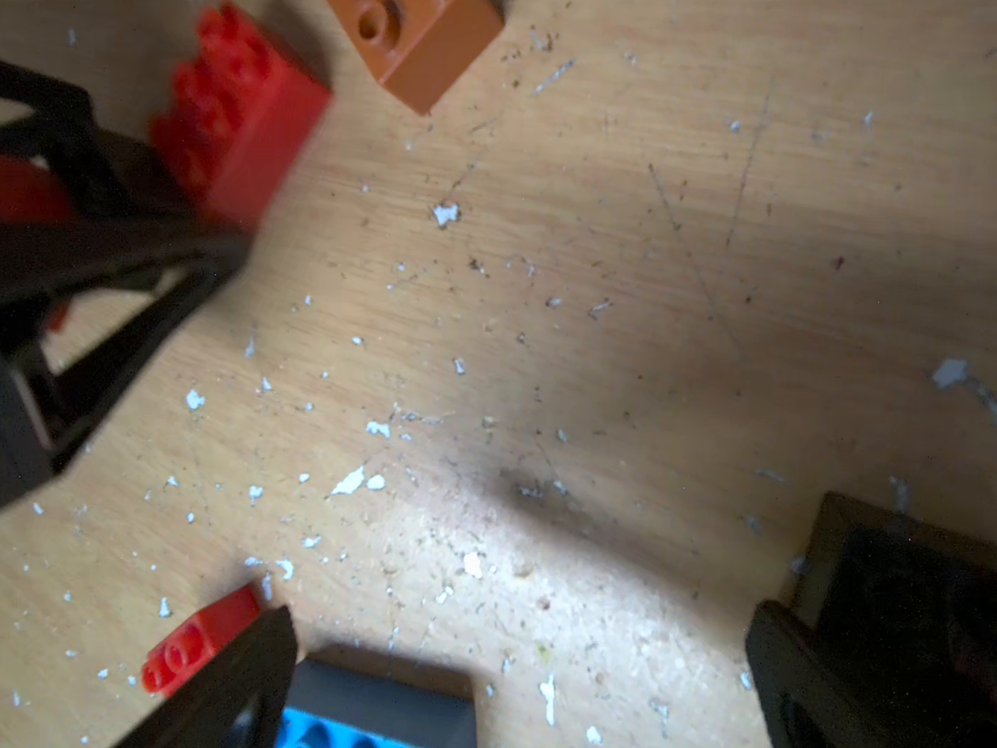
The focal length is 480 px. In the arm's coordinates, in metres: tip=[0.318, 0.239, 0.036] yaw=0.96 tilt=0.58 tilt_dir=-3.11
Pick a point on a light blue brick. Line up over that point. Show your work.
Light blue brick: at (359, 747)
Spot straight below the gripper: (554, 567)
Offset right in the picture ≈ -0.048 m
Offset up in the picture ≈ -0.045 m
Picture right, in the arm's axes = (cos(yaw), sin(yaw)) = (cos(0.96), sin(0.96)) = (0.574, 0.819)
Picture up, in the arm's axes = (-sin(yaw), cos(yaw)) = (-0.819, 0.574)
Move = offset right × picture right + offset up × picture up = -0.048 × (0.574, 0.819) + (-0.045) × (-0.819, 0.574) = (0.009, -0.065) m
Target = tip + move = (0.318, 0.239) + (0.009, -0.065) = (0.327, 0.174) m
Distance to move = √(0.009² + (-0.065)²) = 0.066 m
Lined up to begin with (within 0.02 m)? 0.066 ≥ 0.02, so no
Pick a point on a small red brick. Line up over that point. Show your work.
Small red brick: at (196, 645)
Spot straight below the gripper: (554, 567)
Offset right in the picture ≈ -0.111 m
Offset up in the picture ≈ -0.034 m
Picture right, in the arm's axes = (cos(yaw), sin(yaw)) = (cos(0.96), sin(0.96)) = (0.574, 0.819)
Picture up, in the arm's axes = (-sin(yaw), cos(yaw)) = (-0.819, 0.574)
Move = offset right × picture right + offset up × picture up = -0.111 × (0.574, 0.819) + (-0.034) × (-0.819, 0.574) = (-0.036, -0.110) m
Target = tip + move = (0.318, 0.239) + (-0.036, -0.110) = (0.282, 0.129) m
Distance to move = √((-0.036)² + (-0.110)²) = 0.116 m
Lined up to begin with (within 0.02 m)? 0.116 ≥ 0.02, so no
